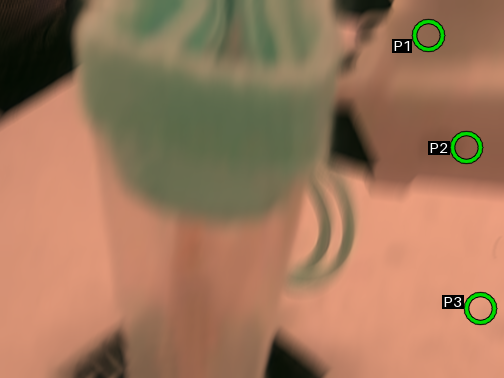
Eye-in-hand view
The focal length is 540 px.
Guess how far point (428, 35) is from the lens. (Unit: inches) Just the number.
4.5
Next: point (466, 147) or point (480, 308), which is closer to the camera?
point (466, 147)
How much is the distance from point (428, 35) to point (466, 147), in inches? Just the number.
1.0
